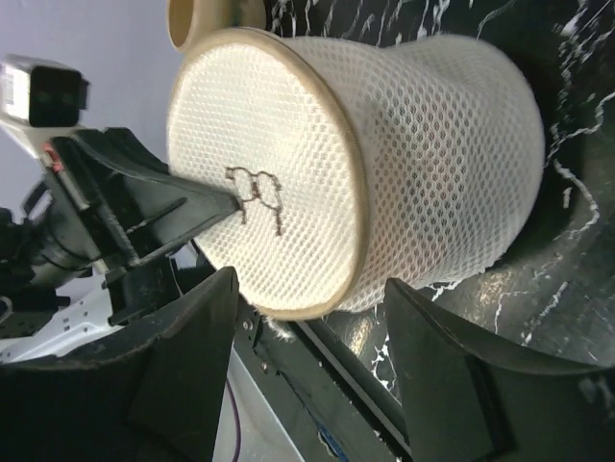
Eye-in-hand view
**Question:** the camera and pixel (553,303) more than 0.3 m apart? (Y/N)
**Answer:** N

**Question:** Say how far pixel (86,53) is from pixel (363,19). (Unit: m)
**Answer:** 0.461 m

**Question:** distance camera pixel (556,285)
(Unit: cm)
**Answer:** 21.1 cm

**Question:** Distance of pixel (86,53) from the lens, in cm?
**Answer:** 55.5 cm

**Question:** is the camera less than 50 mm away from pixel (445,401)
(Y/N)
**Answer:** N

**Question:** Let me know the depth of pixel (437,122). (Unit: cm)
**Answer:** 17.1 cm

